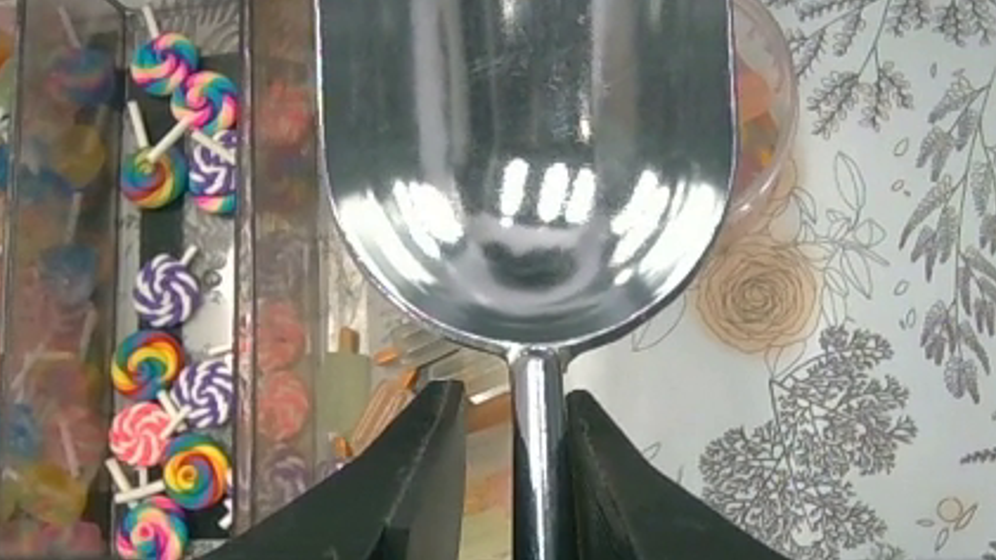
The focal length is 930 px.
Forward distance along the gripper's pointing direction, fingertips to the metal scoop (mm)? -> Roughly 36 millimeters.
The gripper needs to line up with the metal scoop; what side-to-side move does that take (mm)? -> Just about 3 millimeters to the right.
